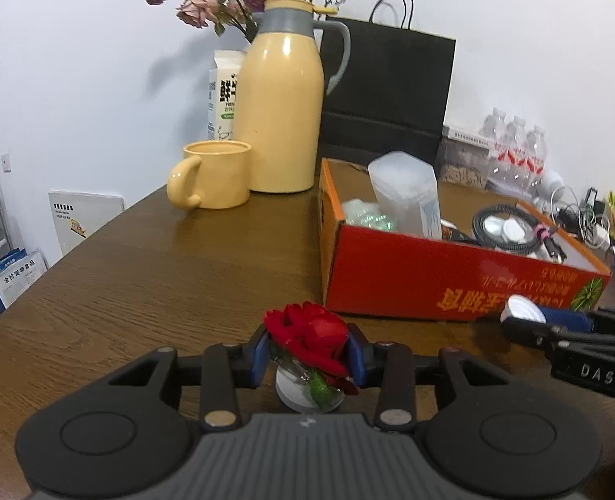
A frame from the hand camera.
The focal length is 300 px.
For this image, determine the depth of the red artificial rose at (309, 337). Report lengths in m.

0.128 metres.

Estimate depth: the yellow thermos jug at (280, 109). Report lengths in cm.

Its depth is about 39.7 centimetres.

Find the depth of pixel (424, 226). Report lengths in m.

Roughly 0.257 metres from the viewpoint.

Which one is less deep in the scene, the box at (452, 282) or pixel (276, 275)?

the box at (452, 282)

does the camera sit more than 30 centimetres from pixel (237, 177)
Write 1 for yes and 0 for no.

1

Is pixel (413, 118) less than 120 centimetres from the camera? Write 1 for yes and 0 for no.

1

